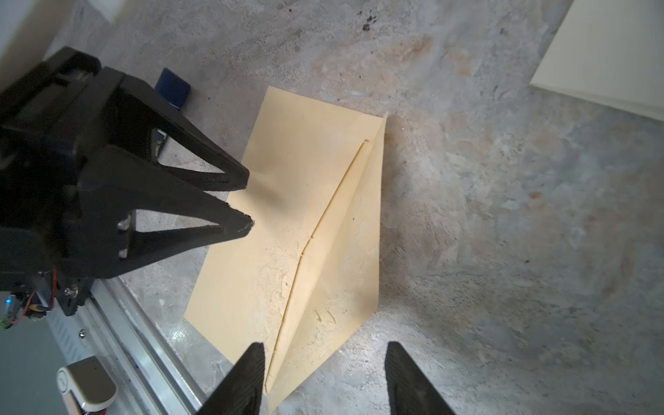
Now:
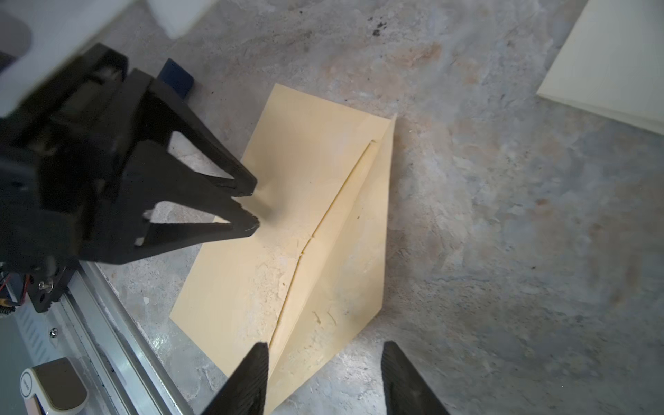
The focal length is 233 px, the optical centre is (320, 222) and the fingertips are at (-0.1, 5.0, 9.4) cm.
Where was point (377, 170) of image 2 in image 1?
[371, 170]
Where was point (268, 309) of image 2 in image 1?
[273, 308]
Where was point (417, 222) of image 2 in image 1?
[411, 220]
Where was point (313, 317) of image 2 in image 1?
[315, 315]
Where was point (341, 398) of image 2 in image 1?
[345, 388]
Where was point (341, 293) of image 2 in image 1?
[340, 292]
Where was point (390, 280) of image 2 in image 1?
[387, 278]
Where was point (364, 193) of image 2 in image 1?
[359, 194]
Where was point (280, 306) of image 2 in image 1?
[284, 305]
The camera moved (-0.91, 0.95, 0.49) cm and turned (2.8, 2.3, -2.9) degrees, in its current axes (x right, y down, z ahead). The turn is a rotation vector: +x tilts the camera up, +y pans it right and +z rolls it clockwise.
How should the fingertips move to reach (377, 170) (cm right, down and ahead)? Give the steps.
Match in image 1: (371, 170)
Lens distortion: small
Corrected for the turn = (371, 170) rotated by (-2.8, -2.3, 2.9) degrees = (363, 185)
Disparity in y = 185 - 170 = 15 px
Pixels from centre = 185 - 222 = -37 px
Depth = (focal length * move down - pixels from centre * move ahead) / disparity = (233 * 0.95 - (-37) * 0.49) / 15 = (221.35 - (-18.13)) / 15 = 239.48 / 15 = 16.0 cm
Right of the camera ~ 3.9 cm
Down from the camera ~ -3.3 cm
Offset = (right, down, depth) - fingertips = (3.9, -3.3, 16.0) - (-0.1, 5.0, 9.4) = (4.0, -8.3, 6.6) cm
Would closing now pinch that exact spot? no
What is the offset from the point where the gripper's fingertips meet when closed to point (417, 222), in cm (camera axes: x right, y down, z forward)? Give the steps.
Match in image 1: (411, 220)
Lens distortion: small
Corrected for the turn = (411, 220) rotated by (-2.8, -2.3, 2.9) degrees = (400, 236)
Disparity in x = 400 - 417 = -17 px
Pixels from centre = 400 - 320 = 80 px
Depth = (focal length * move right - pixels from centre * move ahead) / disparity = (233 * (-0.91) - 80 * 0.49) / (-17) = (-212.03 - 39.2) / (-17) = -251.23 / (-17) = 14.8 cm
Right of the camera = (x - centre x) * depth / focal length = (417 - 320) * 14.8 / 233 = 6.2 cm
Down from the camera = (y - centre y) * depth / focal length = (222 - 222) * 14.8 / 233 = 0.0 cm
Offset = (right, down, depth) - fingertips = (6.2, 0.0, 14.8) - (-0.1, 5.0, 9.4) = (6.3, -5.0, 5.4) cm
Would closing now pinch that exact spot? no
